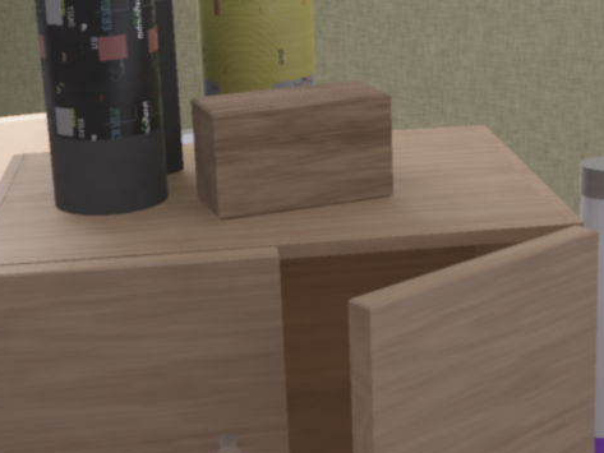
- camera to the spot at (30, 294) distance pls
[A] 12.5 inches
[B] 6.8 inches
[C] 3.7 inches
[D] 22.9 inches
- D
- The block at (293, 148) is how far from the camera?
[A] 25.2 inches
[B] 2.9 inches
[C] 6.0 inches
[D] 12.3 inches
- A
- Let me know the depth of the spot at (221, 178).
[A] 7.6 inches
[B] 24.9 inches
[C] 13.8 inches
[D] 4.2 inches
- B
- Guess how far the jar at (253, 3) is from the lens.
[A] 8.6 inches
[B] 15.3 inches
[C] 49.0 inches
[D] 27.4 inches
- D
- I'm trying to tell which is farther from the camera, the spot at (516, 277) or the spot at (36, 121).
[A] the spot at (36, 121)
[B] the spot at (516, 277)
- A
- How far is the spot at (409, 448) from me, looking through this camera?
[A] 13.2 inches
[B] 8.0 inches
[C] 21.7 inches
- C
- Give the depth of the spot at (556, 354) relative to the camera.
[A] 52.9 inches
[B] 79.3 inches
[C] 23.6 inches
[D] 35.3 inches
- C
